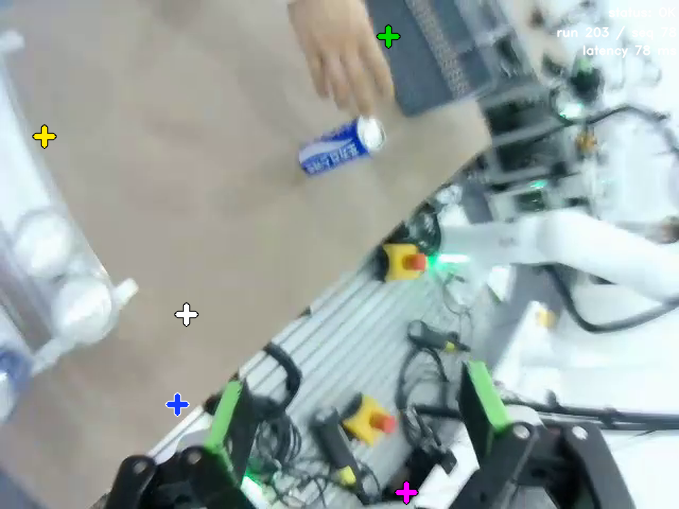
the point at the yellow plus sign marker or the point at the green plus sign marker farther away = point at the green plus sign marker
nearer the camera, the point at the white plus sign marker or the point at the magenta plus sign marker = point at the white plus sign marker
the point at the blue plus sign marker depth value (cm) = 41.7
